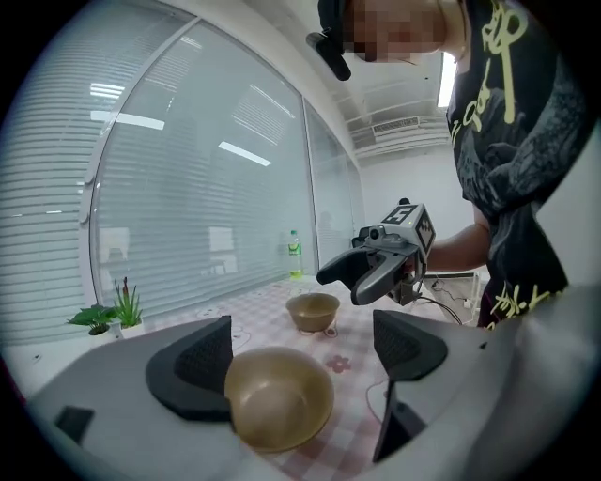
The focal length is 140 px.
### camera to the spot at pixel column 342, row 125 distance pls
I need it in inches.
81.0in

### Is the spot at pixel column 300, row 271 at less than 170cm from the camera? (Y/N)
Y

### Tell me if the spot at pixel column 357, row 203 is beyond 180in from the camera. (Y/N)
N

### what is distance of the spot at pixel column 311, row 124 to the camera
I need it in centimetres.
110.5cm

